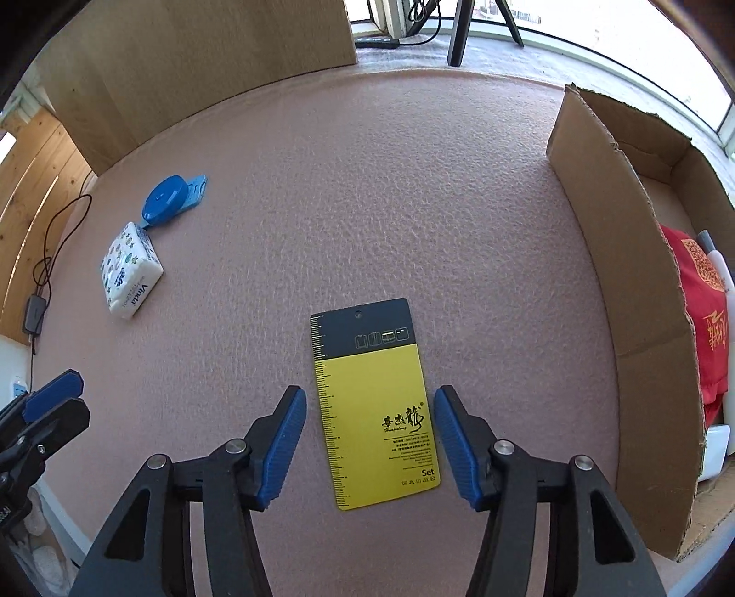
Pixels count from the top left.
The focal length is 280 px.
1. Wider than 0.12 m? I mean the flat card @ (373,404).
no
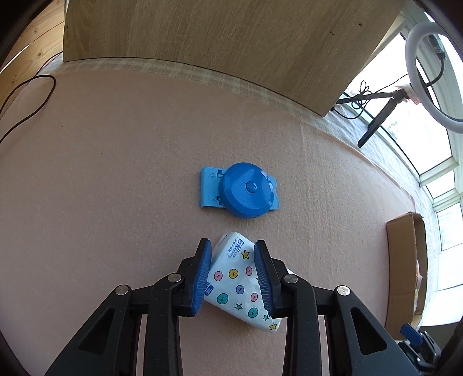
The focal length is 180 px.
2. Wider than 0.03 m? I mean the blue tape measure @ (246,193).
yes
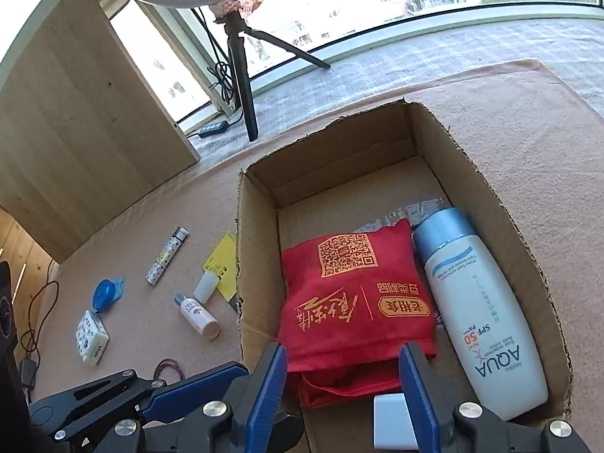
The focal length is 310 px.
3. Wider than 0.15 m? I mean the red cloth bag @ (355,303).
no
